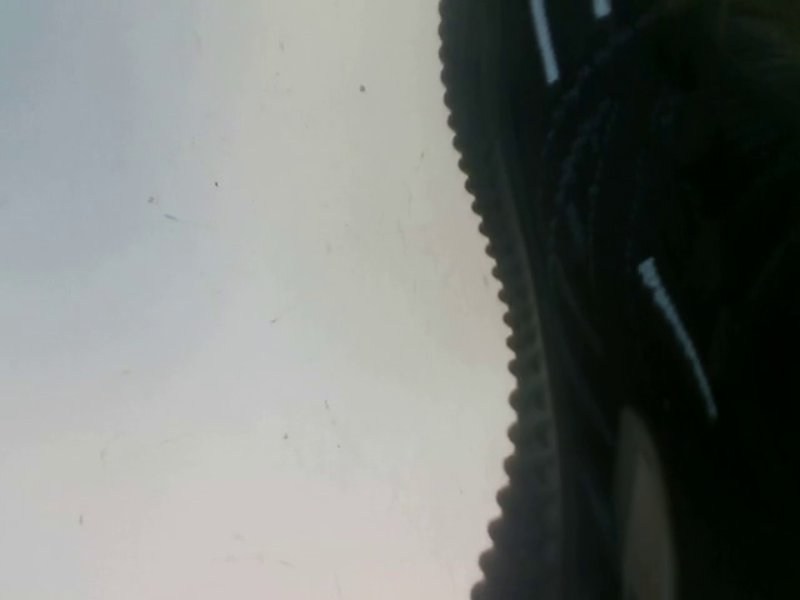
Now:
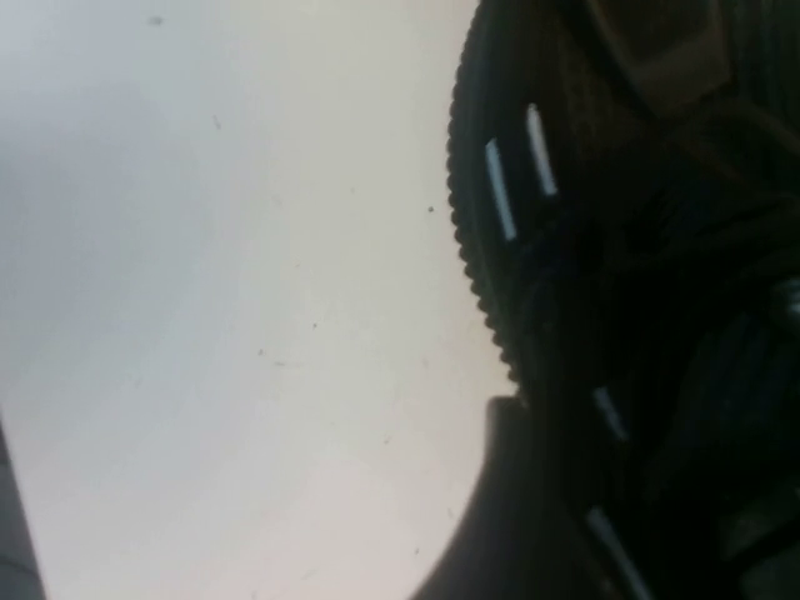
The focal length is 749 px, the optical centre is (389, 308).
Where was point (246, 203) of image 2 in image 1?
[167, 25]
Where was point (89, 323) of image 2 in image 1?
out of view
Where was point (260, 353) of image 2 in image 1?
[155, 196]
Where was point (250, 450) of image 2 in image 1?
[126, 298]
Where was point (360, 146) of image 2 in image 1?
out of view
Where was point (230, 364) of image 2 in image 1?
[118, 201]
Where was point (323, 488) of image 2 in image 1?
[200, 352]
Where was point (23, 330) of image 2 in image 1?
out of view
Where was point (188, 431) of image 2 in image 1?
[57, 264]
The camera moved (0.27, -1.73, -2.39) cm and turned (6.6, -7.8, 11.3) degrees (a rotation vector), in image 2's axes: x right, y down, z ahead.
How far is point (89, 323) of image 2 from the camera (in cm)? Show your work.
Match in image 1: out of view, so can't triangulate
Depth by eye ≈ 39.0 cm
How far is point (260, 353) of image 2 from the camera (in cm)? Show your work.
Match in image 1: (155, 196)
Lens distortion: small
With the camera's turn undone = (155, 196) rotated by (-6.6, 7.8, -11.3) degrees = (256, 321)
Parallax in y = 321 - 353 = -32 px
Pixels from centre = 321 - 308 = 13 px
Depth = (focal length × move down - pixels from centre × move ahead) / parallax = (749 × (-1.73) - 13 × (-2.39)) / (-32) = (-1295.77 - (-31.07)) / (-32) = -1264.7 / (-32) = 39.5 cm
